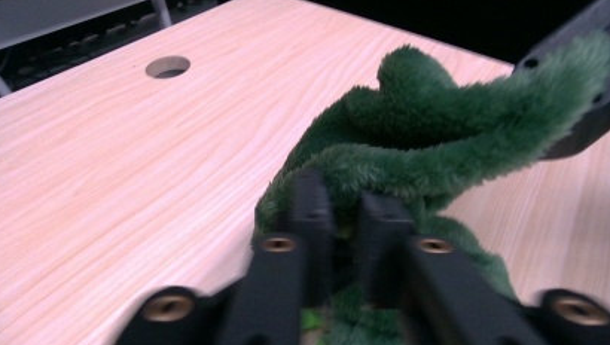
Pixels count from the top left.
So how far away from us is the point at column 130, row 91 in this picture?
33.9 centimeters

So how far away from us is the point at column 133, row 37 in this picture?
178.9 centimeters

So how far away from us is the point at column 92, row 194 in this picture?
24.9 centimeters

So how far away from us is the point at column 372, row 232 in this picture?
7.6 centimeters

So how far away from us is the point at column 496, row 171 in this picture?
8.3 centimeters

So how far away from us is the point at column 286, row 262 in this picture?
6.5 centimeters

